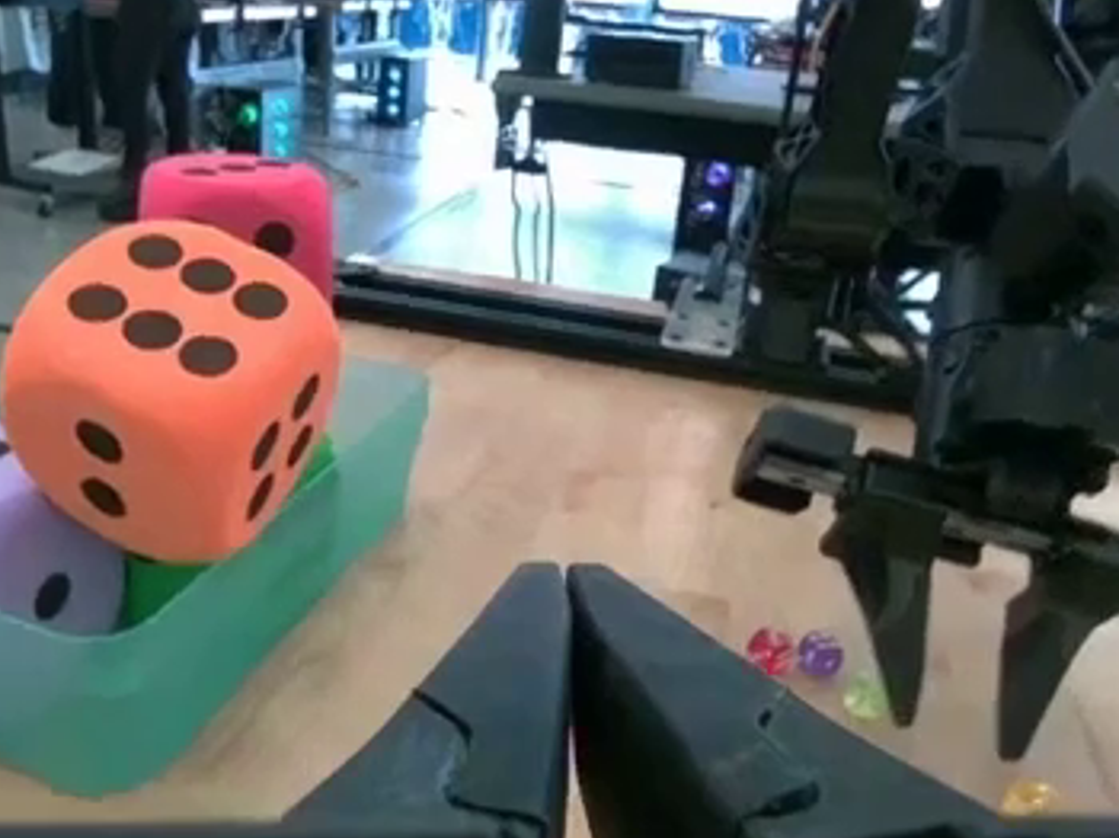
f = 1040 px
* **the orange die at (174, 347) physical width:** 3.7 inches
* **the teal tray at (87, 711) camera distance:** 11.9 inches
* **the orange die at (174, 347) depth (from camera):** 11.5 inches
